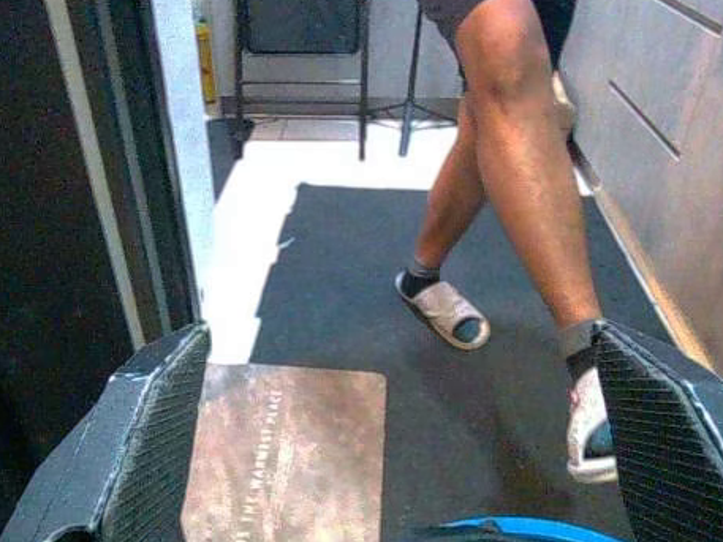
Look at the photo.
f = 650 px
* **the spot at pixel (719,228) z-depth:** 1.15 m
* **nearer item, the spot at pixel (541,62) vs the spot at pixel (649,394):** the spot at pixel (649,394)
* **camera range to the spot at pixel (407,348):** 1.24 m
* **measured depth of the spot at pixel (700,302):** 1.21 m
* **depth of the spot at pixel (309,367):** 1.19 m
